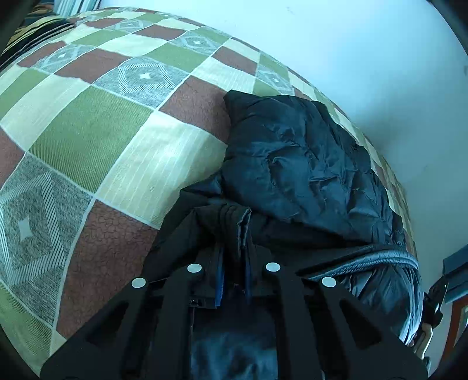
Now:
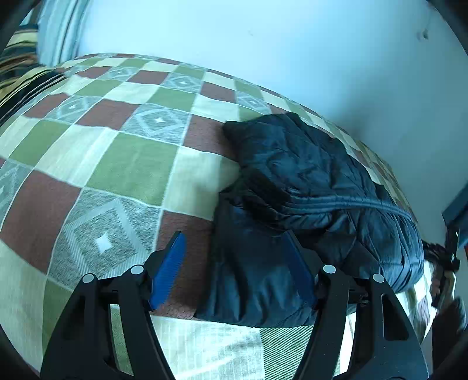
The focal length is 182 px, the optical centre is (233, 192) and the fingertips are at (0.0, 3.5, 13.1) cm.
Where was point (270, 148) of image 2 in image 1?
[279, 138]
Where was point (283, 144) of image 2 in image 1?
[300, 136]
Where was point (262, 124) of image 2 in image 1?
[278, 104]
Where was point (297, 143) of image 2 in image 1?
[318, 140]
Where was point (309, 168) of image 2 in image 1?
[327, 178]
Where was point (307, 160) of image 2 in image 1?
[327, 166]
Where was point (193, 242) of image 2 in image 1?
[122, 256]
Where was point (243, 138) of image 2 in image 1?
[245, 115]
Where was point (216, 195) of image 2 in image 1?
[176, 191]
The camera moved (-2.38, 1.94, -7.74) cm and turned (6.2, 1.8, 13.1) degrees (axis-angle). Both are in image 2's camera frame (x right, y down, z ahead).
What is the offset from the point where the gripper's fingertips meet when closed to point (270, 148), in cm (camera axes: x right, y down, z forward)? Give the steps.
Match in image 1: (279, 138)
Lens distortion: small
Corrected for the turn = (279, 138) rotated by (-6.2, -1.8, -13.1) degrees = (261, 151)
Disparity in x = 261 - 270 = -9 px, too small to triangulate
Depth ≈ 25.2 cm
Right of the camera ≈ 5.3 cm
Down from the camera ≈ -6.2 cm
From the fingertips = (right, down, depth) - fingertips = (5.3, -6.2, 25.2) - (0.0, 3.5, 13.1) = (5.3, -9.7, 12.1) cm
Would closing now pinch that exact spot? no
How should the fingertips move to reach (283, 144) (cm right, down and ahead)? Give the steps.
Match in image 1: (300, 136)
Lens distortion: small
Corrected for the turn = (300, 136) rotated by (-6.2, -1.8, -13.1) degrees = (280, 145)
Disparity in x = 280 - 283 = -3 px, too small to triangulate
Depth ≈ 27.6 cm
Right of the camera ≈ 8.0 cm
Down from the camera ≈ -7.7 cm
From the fingertips = (right, down, depth) - fingertips = (8.0, -7.7, 27.6) - (0.0, 3.5, 13.1) = (8.0, -11.2, 14.5) cm
Would closing now pinch that exact spot? no
